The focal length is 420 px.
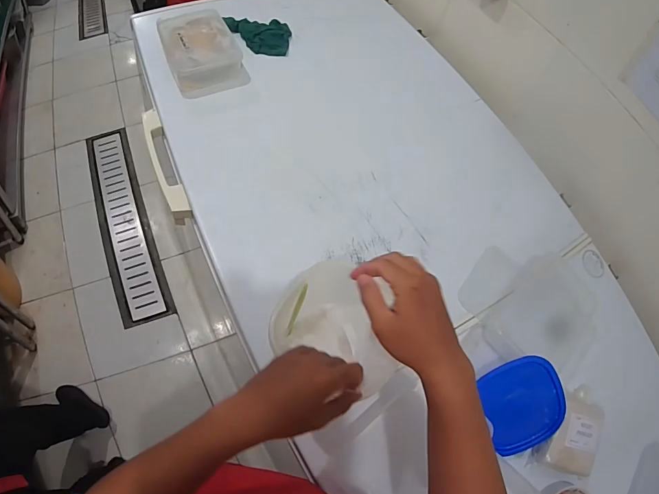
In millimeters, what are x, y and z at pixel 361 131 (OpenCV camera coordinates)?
(71, -253, 905)

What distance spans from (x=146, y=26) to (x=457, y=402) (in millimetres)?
1094

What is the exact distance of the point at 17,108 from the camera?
5.585 ft

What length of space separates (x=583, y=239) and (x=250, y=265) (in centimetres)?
78.1

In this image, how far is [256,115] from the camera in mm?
870

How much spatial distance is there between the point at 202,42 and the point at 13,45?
198.0 cm

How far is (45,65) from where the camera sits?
209.8cm

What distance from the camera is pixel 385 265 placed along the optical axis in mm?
432

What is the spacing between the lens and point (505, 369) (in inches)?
24.84

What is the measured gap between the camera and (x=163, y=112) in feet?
2.802

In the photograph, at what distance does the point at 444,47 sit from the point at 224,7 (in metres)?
0.703

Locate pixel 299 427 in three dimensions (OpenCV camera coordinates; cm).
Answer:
(-2.8, 17.6, 38.3)

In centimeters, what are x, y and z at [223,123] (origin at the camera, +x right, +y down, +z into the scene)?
(-22.5, -26.0, 85.0)

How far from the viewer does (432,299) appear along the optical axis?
15.76 inches

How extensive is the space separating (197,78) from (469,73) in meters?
0.809

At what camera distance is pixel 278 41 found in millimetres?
1008

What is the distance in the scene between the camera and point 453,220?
843 millimetres

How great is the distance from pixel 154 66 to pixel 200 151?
29.7cm
